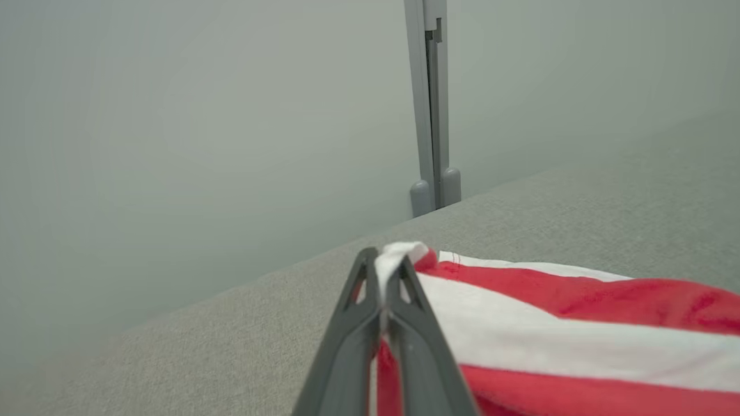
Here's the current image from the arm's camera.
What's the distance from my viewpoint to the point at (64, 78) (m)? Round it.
Approximately 0.38 m.
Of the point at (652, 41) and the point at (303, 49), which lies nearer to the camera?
It's the point at (303, 49).
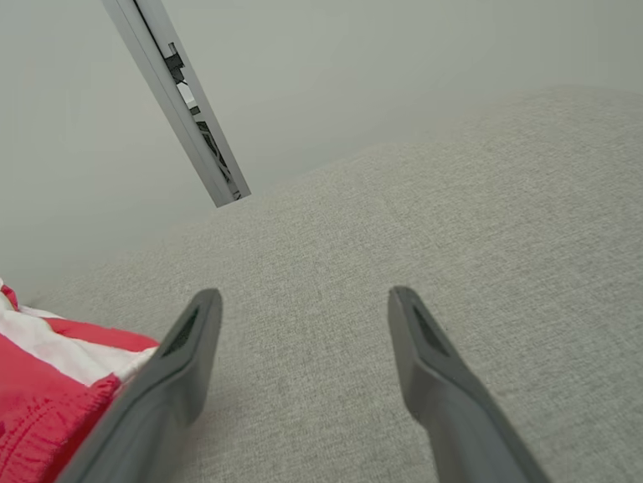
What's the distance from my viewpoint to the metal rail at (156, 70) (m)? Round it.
Approximately 0.56 m.
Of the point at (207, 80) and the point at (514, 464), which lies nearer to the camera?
It's the point at (514, 464).
